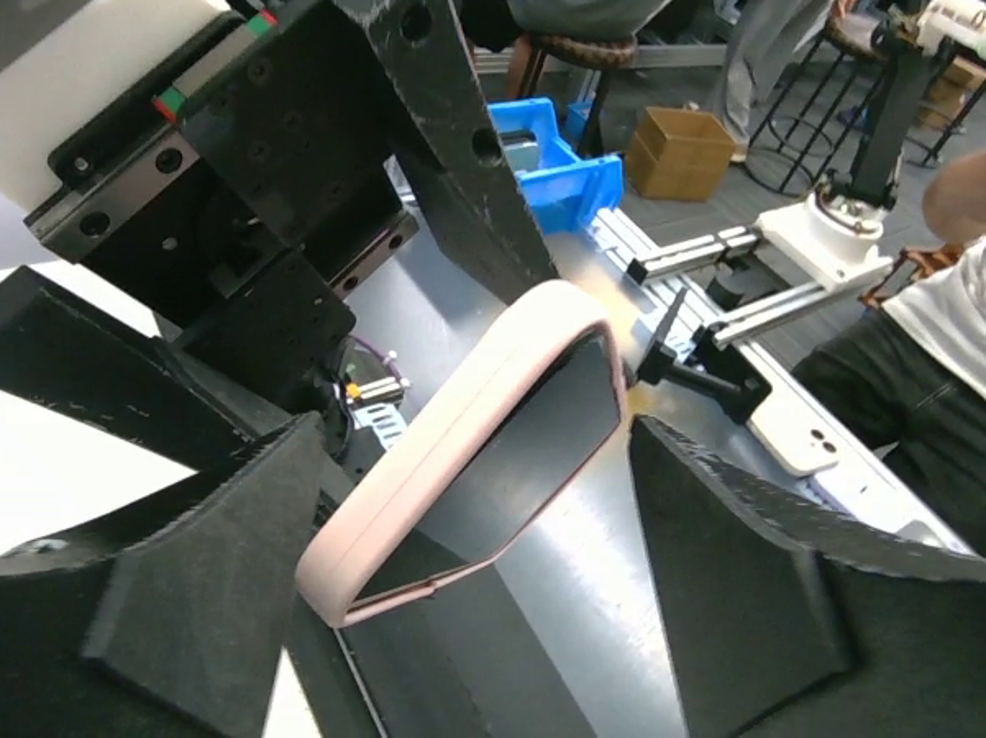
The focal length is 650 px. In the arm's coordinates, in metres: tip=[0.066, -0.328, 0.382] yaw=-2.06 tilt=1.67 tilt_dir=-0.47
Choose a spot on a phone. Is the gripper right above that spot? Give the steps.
Phone: pixel (478, 458)
Where the gripper would land: (474, 428)
Offset right in the picture ≈ -0.003 m
Offset up in the picture ≈ -0.021 m
Picture right, in the arm's axes = (cos(yaw), sin(yaw)) = (cos(-2.06), sin(-2.06)) = (-0.470, -0.883)
Picture up, in the arm's axes = (-sin(yaw), cos(yaw)) = (0.883, -0.470)
Move = offset right · picture right + offset up · picture up = -0.003 · (-0.470, -0.883) + (-0.021) · (0.883, -0.470) = (-0.017, 0.013) m
New position = tip + move = (0.066, -0.328) + (-0.017, 0.013) = (0.049, -0.315) m
Length of the move = √((-0.017)² + 0.013²) = 0.021 m
Lined up (within 0.02 m)? 0.021 ≥ 0.02, so no
